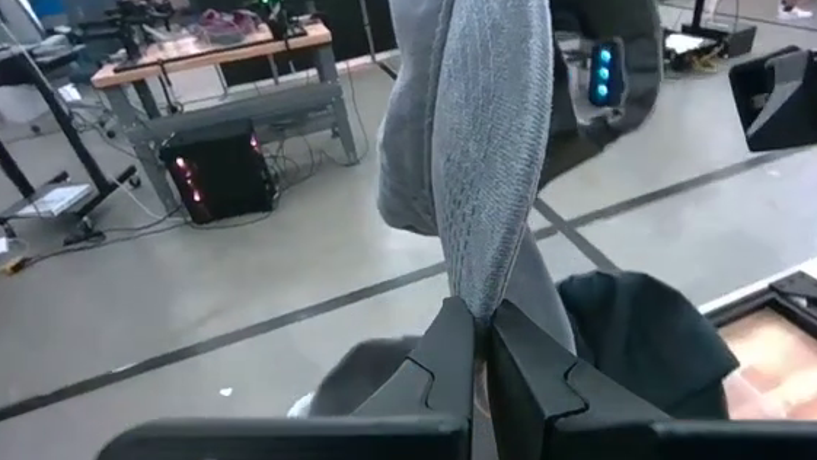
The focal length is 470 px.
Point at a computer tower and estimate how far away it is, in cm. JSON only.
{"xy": [213, 159], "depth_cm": 257.4}
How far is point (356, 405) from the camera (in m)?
0.388
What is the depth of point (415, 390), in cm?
6.4
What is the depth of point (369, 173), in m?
3.014
